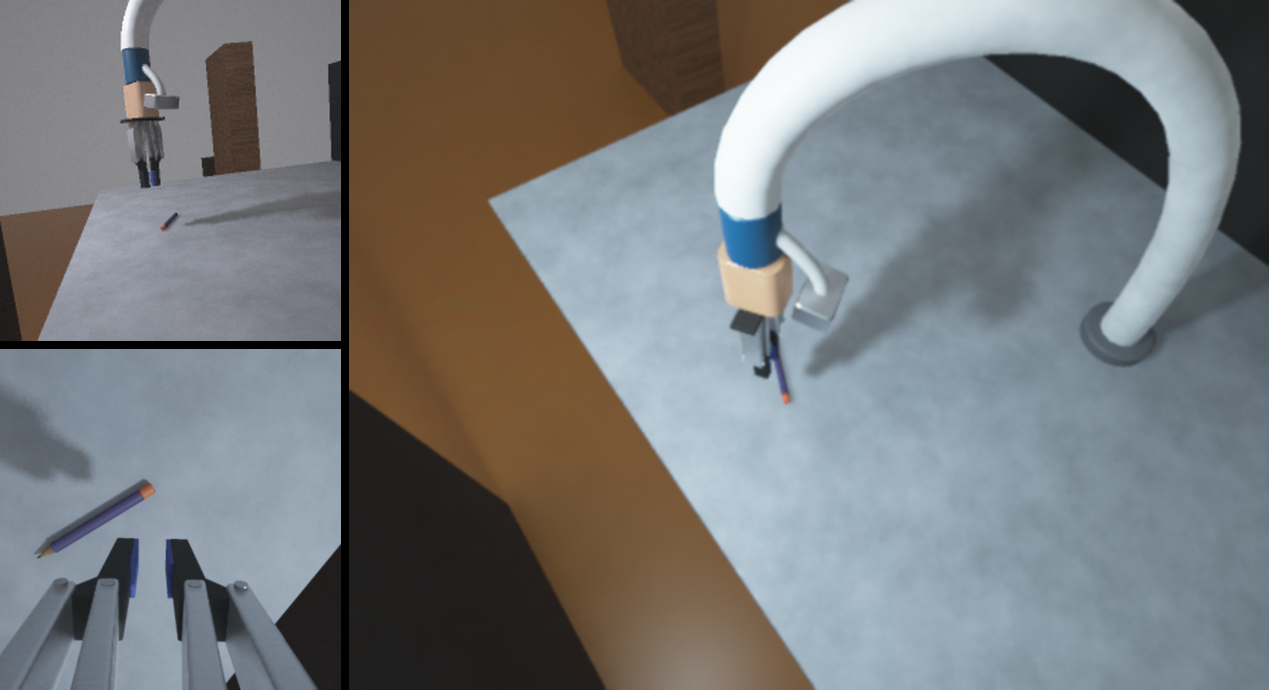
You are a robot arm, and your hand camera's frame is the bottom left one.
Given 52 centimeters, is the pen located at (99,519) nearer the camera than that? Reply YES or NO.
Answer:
YES.
